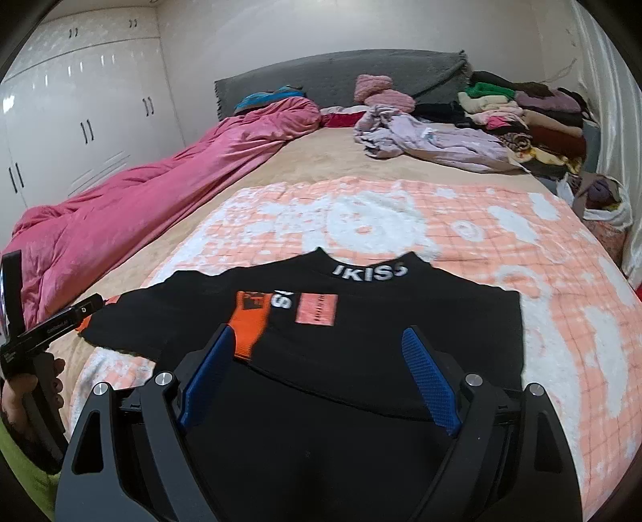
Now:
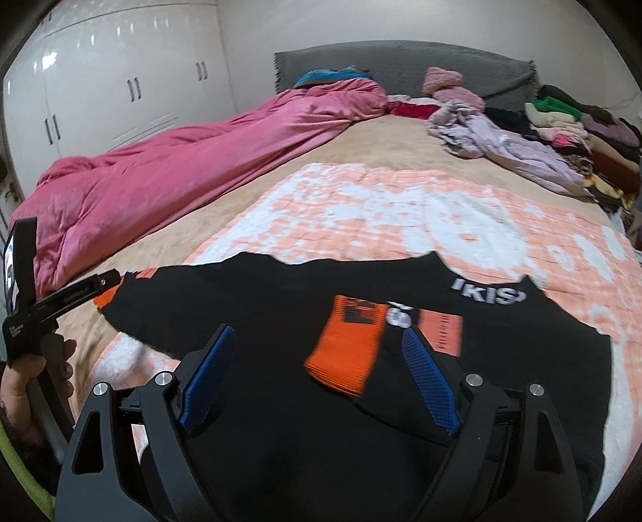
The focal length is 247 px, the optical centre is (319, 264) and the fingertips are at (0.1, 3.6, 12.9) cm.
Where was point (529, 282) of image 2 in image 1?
[412, 257]
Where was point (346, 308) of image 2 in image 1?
[244, 299]
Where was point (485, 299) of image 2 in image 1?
[363, 278]
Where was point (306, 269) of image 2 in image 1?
[222, 277]
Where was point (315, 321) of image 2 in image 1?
[224, 313]
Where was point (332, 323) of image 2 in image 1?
[235, 312]
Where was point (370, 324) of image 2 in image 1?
[260, 308]
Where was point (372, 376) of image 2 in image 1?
[258, 344]
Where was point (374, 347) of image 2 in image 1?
[262, 325]
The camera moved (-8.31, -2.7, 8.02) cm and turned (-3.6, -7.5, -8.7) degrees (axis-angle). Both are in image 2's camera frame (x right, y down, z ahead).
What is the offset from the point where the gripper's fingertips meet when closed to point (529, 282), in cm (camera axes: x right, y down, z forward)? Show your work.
Match in image 1: (412, 257)
Lens distortion: too large to triangulate
Estimated depth ~ 21.2 cm
Right of the camera ~ 24.8 cm
Down from the camera ~ 2.2 cm
From the fingertips = (right, down, depth) - fingertips = (24.8, 2.2, 21.2) - (0.1, 3.6, 12.9) = (24.7, -1.4, 8.3) cm
Would closing now pinch that exact spot? no
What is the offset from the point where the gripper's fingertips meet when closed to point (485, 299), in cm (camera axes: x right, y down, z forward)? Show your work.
Match in image 1: (363, 278)
Lens distortion: too large to triangulate
Estimated depth ~ 21.7 cm
Right of the camera ~ 17.7 cm
Down from the camera ~ 3.8 cm
From the fingertips = (right, down, depth) - fingertips = (17.7, 3.8, 21.7) - (0.1, 3.6, 12.9) = (17.6, 0.2, 8.8) cm
Would closing now pinch that exact spot? no
